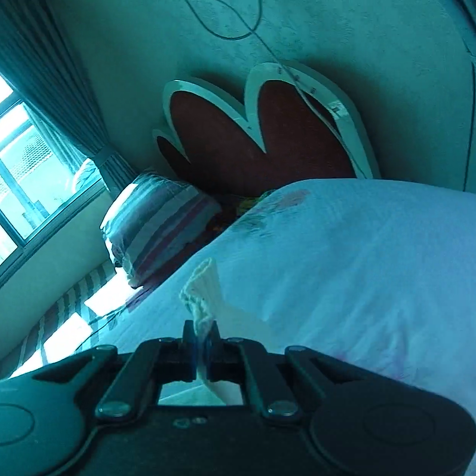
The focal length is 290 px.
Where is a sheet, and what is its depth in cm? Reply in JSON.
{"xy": [379, 268], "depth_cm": 21.8}
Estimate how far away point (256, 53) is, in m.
0.673
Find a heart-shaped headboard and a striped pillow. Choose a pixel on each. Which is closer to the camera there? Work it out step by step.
Heart-shaped headboard: pixel (257, 138), depth ≈ 88.8 cm
Striped pillow: pixel (154, 226), depth ≈ 118.3 cm
Compare the depths: 88.8 < 118.3
Closer: heart-shaped headboard
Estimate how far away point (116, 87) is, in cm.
156.9
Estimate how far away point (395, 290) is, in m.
0.190
